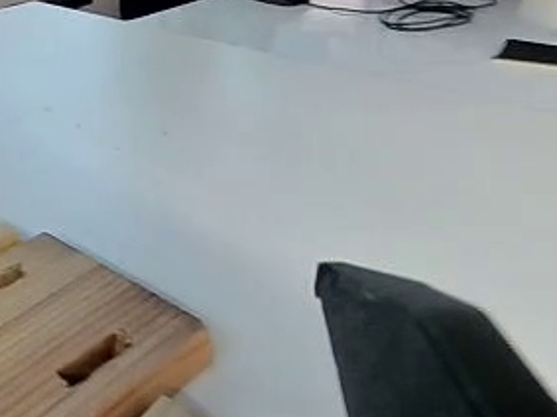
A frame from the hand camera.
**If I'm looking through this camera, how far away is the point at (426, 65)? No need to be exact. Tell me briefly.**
The distance from the camera to the point at (426, 65) is 64 centimetres.

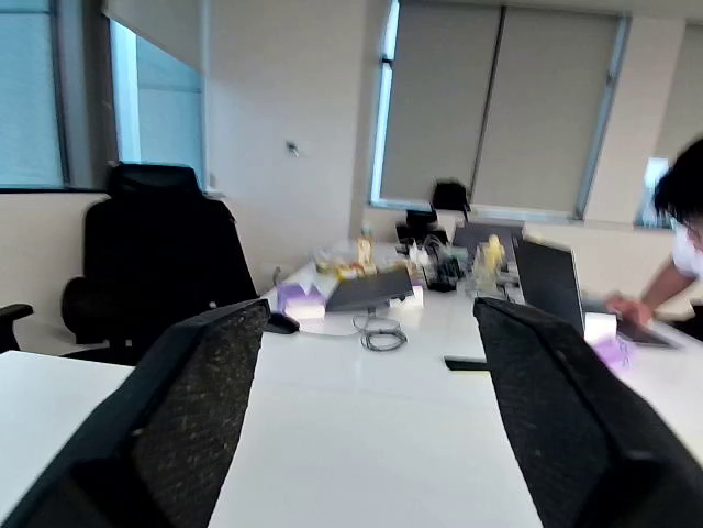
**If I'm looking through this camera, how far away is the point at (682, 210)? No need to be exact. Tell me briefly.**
The distance from the camera to the point at (682, 210) is 76 centimetres.

